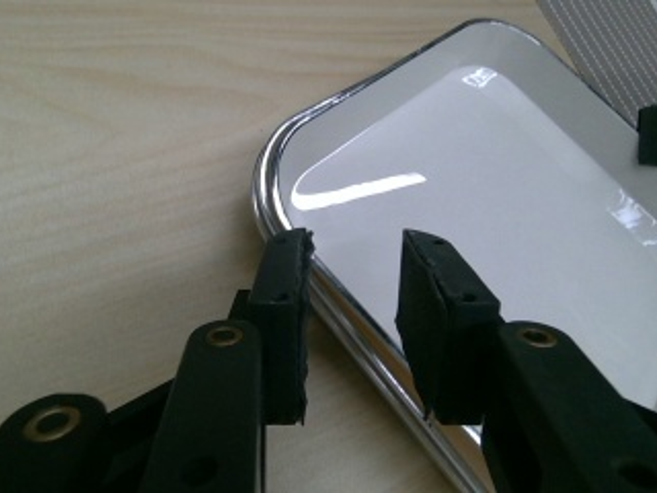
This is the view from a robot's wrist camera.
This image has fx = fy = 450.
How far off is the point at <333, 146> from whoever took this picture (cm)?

15.4 centimetres.

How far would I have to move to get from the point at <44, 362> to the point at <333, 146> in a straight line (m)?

0.106 metres.

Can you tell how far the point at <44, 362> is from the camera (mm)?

105 millimetres.

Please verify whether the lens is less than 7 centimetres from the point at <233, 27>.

No.

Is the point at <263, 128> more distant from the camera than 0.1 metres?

Yes.

